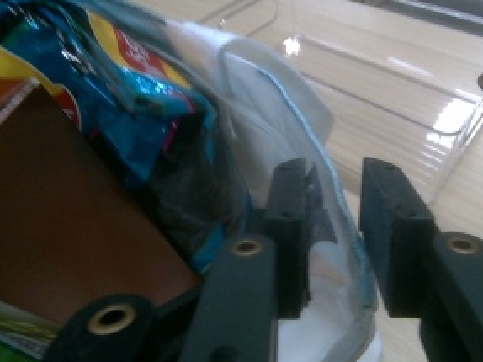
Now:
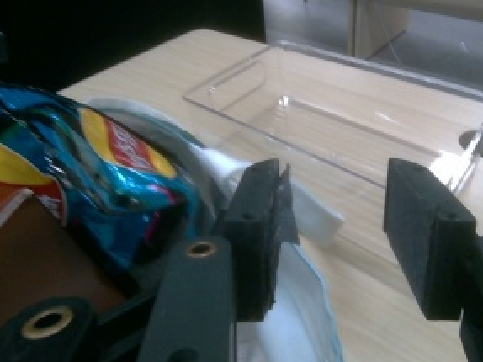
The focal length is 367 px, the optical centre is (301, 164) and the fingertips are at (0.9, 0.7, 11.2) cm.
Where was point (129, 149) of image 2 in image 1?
[141, 58]
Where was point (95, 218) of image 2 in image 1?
[112, 119]
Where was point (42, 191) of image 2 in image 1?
[55, 99]
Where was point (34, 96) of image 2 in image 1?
out of view
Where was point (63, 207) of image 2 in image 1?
[77, 119]
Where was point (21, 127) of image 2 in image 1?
[27, 23]
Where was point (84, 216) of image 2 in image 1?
[101, 121]
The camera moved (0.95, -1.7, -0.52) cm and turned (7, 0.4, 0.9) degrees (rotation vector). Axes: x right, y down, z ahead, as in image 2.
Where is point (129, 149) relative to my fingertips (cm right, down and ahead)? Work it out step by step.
Match in image 1: (141, 58)
Lens distortion: small
Without the rotation = (141, 58) rotated by (-7, -0.4, -0.9) degrees = (141, 107)
Shift in y = 107 − 149 = -42 px
Pixels from centre = 107 − 164 = -57 px
Depth = (focal length × move down − pixels from centre × move ahead) ÷ shift = (367 × (-1.7) − (-57) × (-0.52)) ÷ (-42) = (-623.9 − 29.64) ÷ (-42) = -653.54 ÷ (-42) = 15.6 cm
Right of the camera = (x − centre x) × depth ÷ focal length = (129 − 301) × 15.6 ÷ 367 = -7.3 cm
Down from the camera = (y − centre y) × depth ÷ focal length = (149 − 164) × 15.6 ÷ 367 = -0.6 cm
Offset = (right, down, depth) − fingertips = (-7.3, -0.6, 15.6) − (0.9, 0.7, 11.2) = (-8.2, -1.3, 4.4) cm
Between the fingers? no
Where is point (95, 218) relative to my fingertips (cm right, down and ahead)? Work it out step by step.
Match in image 1: (112, 119)
Lens distortion: small
Without the rotation = (112, 119) rotated by (-7, -0.4, -0.9) degrees = (110, 167)
Shift in y = 167 − 218 = -51 px
Pixels from centre = 167 − 164 = 3 px
Depth = (focal length × move down − pixels from centre × move ahead) ÷ shift = (367 × (-1.7) − 3 × (-0.52)) ÷ (-51) = (-623.9 − (-1.56)) ÷ (-51) = -622.34 ÷ (-51) = 12.2 cm
Right of the camera = (x − centre x) × depth ÷ focal length = (95 − 301) × 12.2 ÷ 367 = -6.8 cm
Down from the camera = (y − centre y) × depth ÷ focal length = (218 − 164) × 12.2 ÷ 367 = 1.8 cm
Offset = (right, down, depth) − fingertips = (-6.8, 1.8, 12.2) − (0.9, 0.7, 11.2) = (-7.7, 1.1, 1.0) cm
Between the fingers? no
